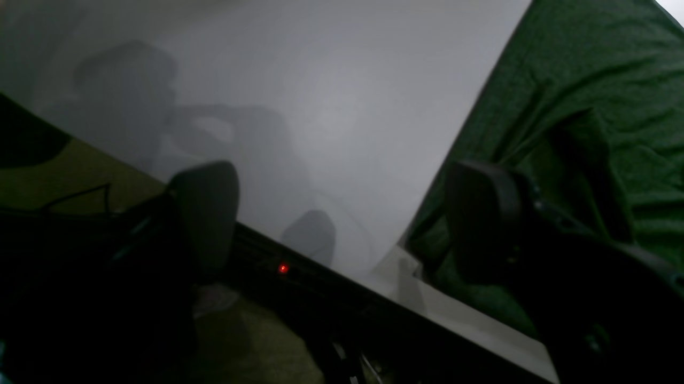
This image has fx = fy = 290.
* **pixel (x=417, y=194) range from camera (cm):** 20.9
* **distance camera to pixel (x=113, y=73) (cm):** 19.9
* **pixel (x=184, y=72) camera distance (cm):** 20.2
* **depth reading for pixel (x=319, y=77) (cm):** 21.0
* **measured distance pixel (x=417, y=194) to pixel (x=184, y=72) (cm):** 18.5
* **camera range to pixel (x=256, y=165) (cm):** 20.0
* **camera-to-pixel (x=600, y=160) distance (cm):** 21.8
